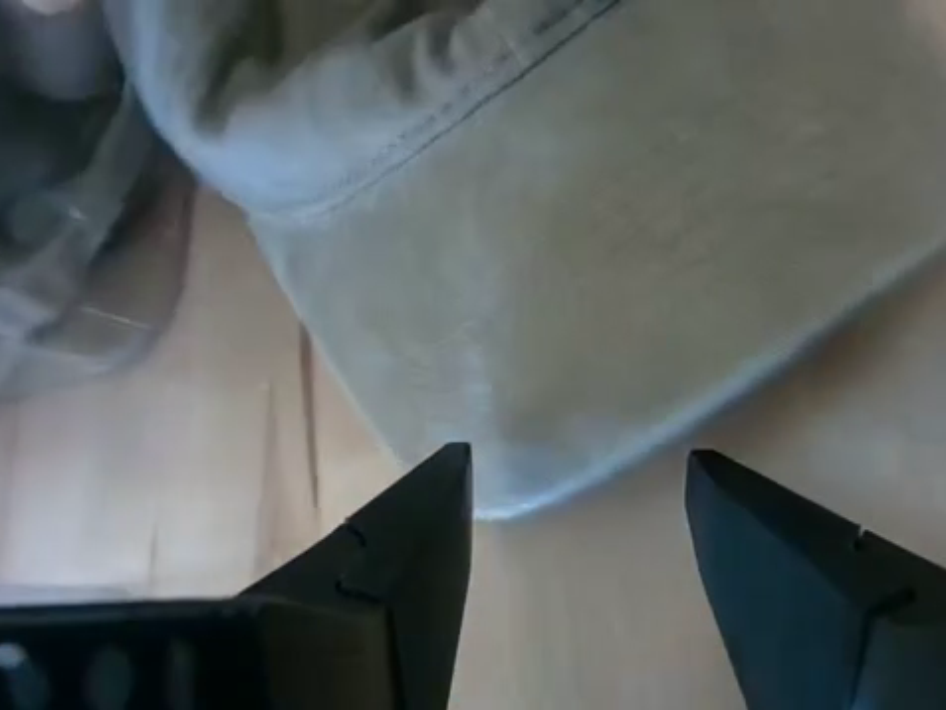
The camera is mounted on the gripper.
Prompt: How far away along the pointing direction is the hat at (584, 195) from the gripper fingertips?
Response: 48 mm.

Prompt: What's the image-vertical offset of the hat at (584, 195) from the gripper's line in the wrist camera?
Response: 42 mm up.

